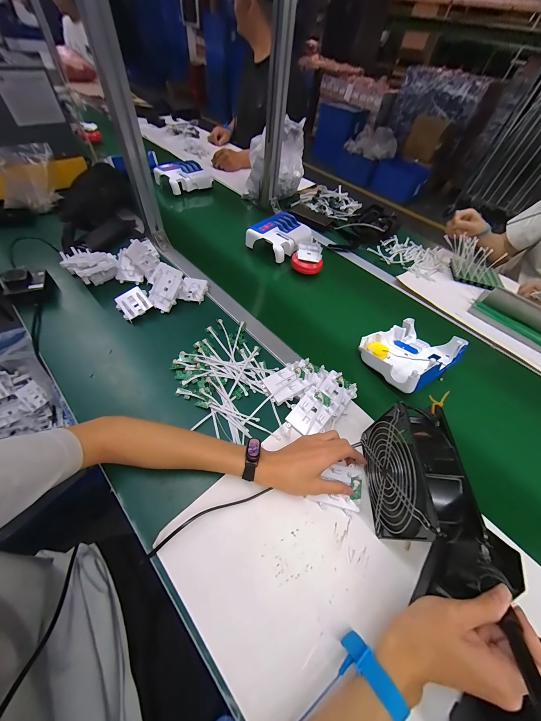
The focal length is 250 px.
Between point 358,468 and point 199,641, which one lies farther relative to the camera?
point 358,468

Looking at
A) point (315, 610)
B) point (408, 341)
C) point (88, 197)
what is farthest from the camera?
point (88, 197)

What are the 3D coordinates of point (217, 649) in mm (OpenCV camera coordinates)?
(-60, 326, 280)

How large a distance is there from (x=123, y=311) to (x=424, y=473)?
1.959ft

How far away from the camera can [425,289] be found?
28.02 inches

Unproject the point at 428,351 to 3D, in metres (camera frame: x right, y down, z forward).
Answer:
(0.351, -0.020, 0.550)

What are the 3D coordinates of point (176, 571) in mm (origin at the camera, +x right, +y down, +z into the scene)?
(-119, 268, 315)

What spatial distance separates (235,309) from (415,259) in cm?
61.0

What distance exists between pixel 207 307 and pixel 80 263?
0.289 meters

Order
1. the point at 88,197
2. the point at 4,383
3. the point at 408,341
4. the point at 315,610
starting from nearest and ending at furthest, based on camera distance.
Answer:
the point at 315,610 → the point at 408,341 → the point at 4,383 → the point at 88,197

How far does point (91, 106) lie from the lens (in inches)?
56.30

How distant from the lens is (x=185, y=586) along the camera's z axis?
0.310 meters

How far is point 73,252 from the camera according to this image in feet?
1.909

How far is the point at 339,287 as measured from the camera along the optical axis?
74.8 centimetres

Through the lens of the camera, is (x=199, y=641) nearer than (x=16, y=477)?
No

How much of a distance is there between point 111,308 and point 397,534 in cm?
64.6

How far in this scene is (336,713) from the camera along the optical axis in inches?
9.52

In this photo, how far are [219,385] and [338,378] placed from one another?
225 mm

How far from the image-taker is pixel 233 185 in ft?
3.539

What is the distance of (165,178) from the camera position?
2.915 ft

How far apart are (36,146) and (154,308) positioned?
1.840 feet

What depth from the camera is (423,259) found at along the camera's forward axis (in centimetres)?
80.3

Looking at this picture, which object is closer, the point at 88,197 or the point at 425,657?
the point at 425,657
